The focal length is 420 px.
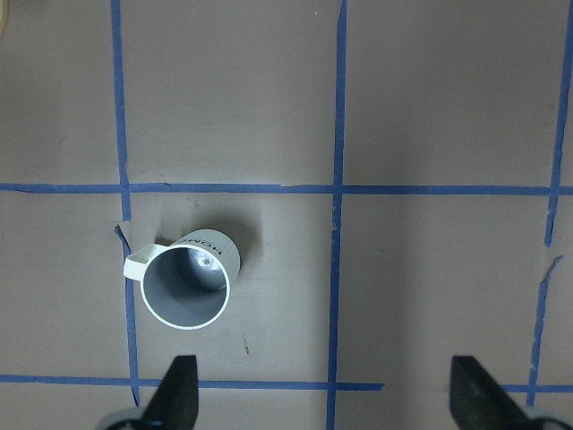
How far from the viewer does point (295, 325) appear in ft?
1.657

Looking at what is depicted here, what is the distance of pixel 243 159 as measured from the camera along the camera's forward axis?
1.525 ft

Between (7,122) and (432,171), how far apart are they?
0.474 metres

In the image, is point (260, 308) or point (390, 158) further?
point (260, 308)

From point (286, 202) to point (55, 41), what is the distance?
299 mm

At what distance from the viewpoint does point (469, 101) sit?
1.462ft

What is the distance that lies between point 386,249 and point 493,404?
376mm

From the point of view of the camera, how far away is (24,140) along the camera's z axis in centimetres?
46.6

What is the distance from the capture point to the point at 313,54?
1.440ft

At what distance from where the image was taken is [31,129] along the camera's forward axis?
46.3cm

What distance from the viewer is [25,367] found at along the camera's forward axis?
52.3cm

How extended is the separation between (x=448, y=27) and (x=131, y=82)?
1.112ft

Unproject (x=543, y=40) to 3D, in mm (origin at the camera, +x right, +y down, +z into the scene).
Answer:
(257, -179, 430)

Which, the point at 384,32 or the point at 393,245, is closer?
the point at 384,32

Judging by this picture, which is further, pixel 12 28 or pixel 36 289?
pixel 36 289

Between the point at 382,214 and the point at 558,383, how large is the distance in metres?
0.310

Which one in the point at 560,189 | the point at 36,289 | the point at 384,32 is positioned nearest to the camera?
the point at 384,32

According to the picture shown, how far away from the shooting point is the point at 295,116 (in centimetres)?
45.3

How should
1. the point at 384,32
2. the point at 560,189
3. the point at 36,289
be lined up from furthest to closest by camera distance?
the point at 36,289 → the point at 560,189 → the point at 384,32

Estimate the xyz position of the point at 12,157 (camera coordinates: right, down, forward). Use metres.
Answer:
(-0.316, -0.064, 0.470)

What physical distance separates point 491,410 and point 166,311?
36.0 cm

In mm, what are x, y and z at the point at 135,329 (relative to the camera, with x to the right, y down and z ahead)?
(-193, 141, 511)

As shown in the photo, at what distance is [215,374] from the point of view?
1.704ft
